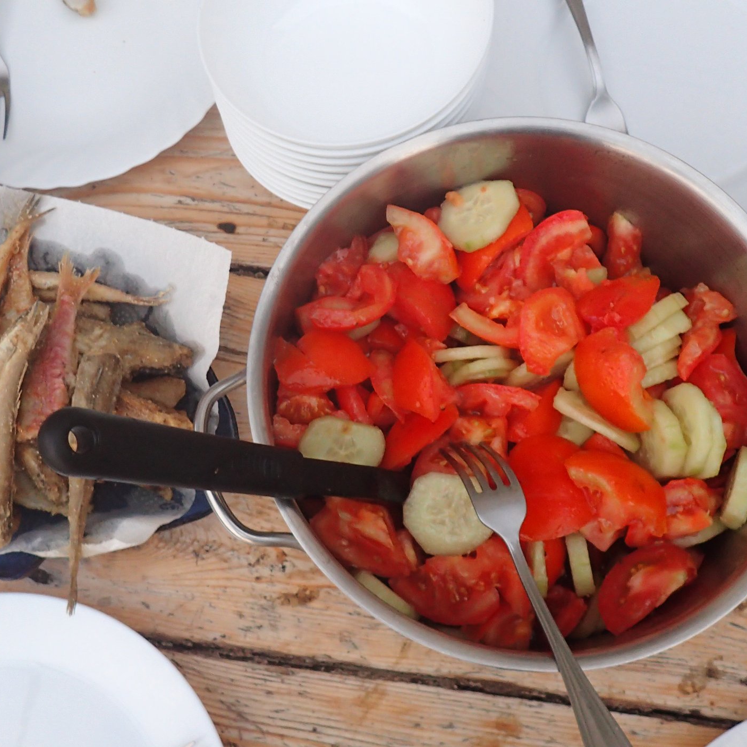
Prompt: What is the longest measurement of the tomato wedge near (365,537), in inches? Just the number.
Response: 2.3

Prompt: Length of the sliced cucumber round near (344,441), in inches? Just the number.
Response: 1.7

Prompt: the tomato wedge near (365,537), width
Measure in inches. Just the number.
Response: 1.4

Prompt: Give me the range from the camera to the tomato wedge near (365,537). Measure in inches. Just the number.
Response: 18.2

Prompt: Tell me how far into the scene the cucumber slice near (593,419) sits, measured from the camera. Measure in inches. Just the number.
Response: 18.0

